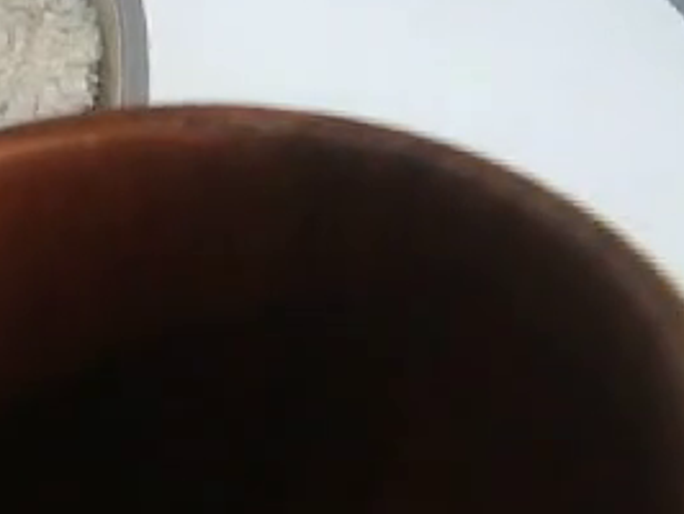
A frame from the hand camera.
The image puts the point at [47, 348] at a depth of 11.0cm.
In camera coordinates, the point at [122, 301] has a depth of 11.0cm.
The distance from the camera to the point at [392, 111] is 38.4cm.
